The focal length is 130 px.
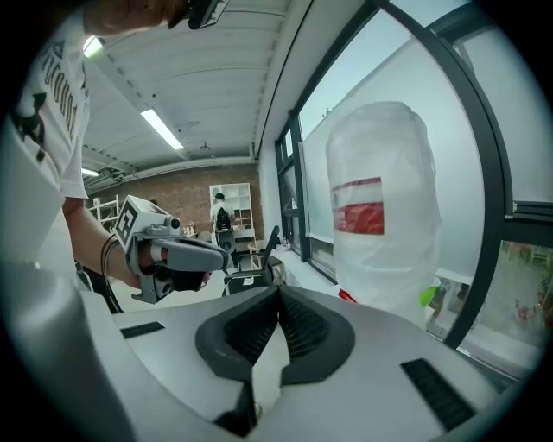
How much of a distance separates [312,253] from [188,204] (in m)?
3.298

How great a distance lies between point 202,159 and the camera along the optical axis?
2944 millimetres

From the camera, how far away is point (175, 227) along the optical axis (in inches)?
7.76

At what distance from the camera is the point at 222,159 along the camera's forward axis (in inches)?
117.57

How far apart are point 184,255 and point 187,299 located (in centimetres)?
212.2

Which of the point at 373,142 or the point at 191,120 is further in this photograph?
the point at 191,120

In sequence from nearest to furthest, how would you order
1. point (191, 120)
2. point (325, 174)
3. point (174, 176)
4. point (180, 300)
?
point (325, 174) → point (180, 300) → point (191, 120) → point (174, 176)

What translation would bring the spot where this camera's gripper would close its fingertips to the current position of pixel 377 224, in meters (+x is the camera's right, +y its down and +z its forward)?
(0.175, -0.049, 0.085)

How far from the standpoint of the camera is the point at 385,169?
6.72 inches

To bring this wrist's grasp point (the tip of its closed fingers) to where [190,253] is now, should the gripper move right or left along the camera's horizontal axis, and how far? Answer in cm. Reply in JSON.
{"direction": "left", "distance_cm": 10.5}

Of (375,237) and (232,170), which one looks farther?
(232,170)

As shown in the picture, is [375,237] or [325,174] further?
[325,174]

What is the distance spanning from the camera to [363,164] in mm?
200

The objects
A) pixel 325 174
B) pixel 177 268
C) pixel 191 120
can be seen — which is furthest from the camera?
pixel 191 120

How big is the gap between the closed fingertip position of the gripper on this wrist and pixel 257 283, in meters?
1.247

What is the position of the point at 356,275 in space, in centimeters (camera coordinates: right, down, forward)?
(16.6, 11.4, 24.3)

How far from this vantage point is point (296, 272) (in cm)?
153.0

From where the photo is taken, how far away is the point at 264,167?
8.527 feet

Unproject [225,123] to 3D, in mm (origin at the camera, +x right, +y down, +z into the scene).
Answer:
(-1012, -1894, 2054)

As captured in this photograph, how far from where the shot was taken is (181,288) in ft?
0.587

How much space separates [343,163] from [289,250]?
222.0 centimetres

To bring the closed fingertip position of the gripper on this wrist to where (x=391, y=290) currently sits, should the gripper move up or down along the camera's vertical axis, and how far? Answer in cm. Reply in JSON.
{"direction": "down", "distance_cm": 6.7}

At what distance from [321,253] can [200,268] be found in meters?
1.637

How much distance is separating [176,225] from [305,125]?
6.303 ft

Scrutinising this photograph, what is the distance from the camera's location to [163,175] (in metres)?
2.818

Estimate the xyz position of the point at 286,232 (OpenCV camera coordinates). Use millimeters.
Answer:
(165, 221, 2744)

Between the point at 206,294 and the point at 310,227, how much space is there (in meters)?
1.824
